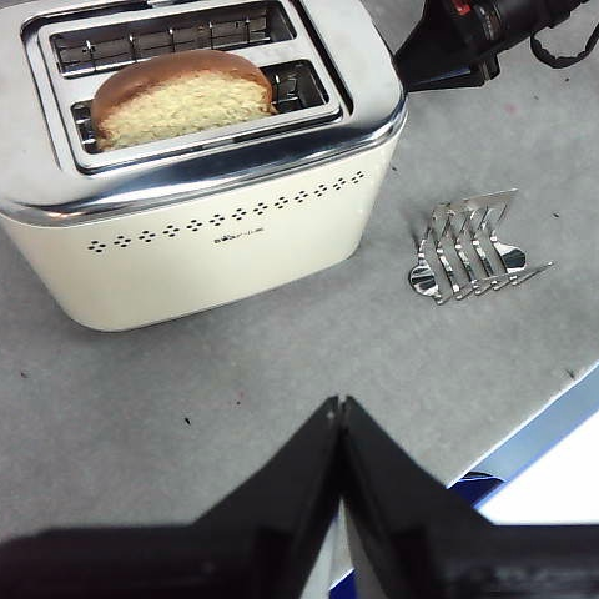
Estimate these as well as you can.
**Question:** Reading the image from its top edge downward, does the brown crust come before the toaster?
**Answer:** yes

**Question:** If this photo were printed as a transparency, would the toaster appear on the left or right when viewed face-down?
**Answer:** right

